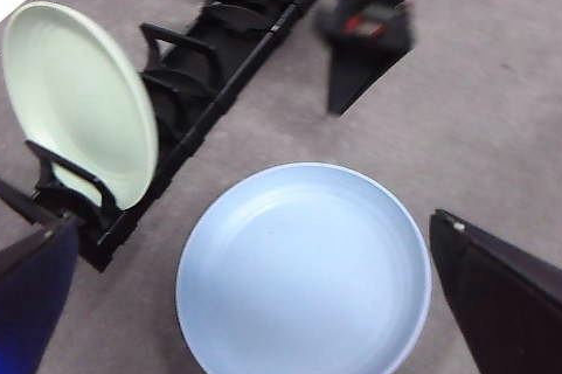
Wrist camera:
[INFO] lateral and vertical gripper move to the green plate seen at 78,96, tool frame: 16.5 centimetres to the left / 7.8 centimetres down
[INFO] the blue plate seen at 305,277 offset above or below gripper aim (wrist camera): 20.2 centimetres down
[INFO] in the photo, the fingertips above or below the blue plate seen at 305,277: above
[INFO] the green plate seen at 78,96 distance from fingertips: 40.2 centimetres
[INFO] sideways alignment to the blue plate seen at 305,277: 4.1 centimetres to the right
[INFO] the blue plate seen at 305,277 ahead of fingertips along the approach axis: 25.2 centimetres
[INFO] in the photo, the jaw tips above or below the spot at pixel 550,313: above
